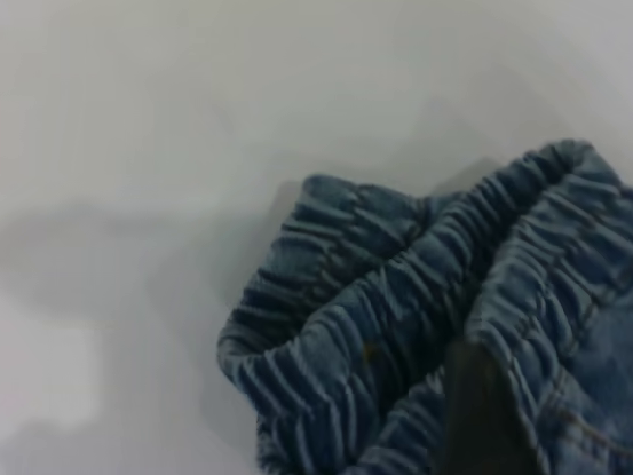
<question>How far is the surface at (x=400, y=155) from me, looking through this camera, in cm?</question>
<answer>25.2</answer>
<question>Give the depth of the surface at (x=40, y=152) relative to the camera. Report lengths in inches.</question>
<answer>8.8</answer>
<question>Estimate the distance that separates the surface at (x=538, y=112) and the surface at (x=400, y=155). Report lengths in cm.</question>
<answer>6.1</answer>
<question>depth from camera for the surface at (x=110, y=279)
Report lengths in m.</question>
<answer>0.221</answer>
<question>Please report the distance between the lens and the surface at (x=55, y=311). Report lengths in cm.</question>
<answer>21.6</answer>
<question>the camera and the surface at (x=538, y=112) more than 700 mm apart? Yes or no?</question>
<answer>no</answer>
